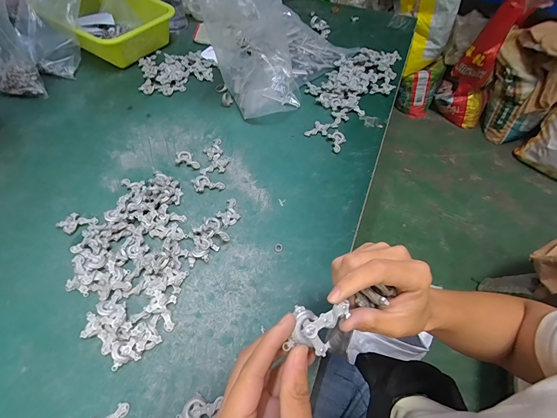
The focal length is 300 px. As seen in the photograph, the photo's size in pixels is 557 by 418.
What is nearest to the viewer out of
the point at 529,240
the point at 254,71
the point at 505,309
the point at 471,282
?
the point at 505,309

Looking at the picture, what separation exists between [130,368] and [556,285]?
111.3 cm

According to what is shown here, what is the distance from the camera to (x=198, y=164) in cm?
48.0

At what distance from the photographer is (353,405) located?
40.4 centimetres

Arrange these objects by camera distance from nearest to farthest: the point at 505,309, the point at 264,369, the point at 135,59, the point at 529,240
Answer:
the point at 264,369
the point at 505,309
the point at 135,59
the point at 529,240

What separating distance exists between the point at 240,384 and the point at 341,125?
470mm

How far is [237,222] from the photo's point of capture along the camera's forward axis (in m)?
0.425

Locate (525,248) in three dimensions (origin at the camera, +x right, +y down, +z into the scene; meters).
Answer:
(1.053, 0.169, 1.259)

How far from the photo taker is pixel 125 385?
1.023 ft

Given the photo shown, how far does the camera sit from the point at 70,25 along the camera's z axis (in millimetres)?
591

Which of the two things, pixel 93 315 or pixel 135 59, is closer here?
pixel 93 315

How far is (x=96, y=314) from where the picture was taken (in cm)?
34.2

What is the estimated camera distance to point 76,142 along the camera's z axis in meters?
0.511

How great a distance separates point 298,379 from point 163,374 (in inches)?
8.22

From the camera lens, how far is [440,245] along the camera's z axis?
124.8 cm

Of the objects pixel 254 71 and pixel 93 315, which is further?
pixel 254 71

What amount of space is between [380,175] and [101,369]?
1370 millimetres

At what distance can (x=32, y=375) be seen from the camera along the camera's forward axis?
0.315 meters

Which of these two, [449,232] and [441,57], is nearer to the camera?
[449,232]

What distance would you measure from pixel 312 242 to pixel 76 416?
318 mm

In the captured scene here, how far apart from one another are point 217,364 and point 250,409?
0.591 feet

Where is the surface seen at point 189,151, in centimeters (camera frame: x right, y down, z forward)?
(-15.2, -9.9, 50.6)

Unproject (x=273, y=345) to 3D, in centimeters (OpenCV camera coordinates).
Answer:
(-0.3, 8.3, 17.9)
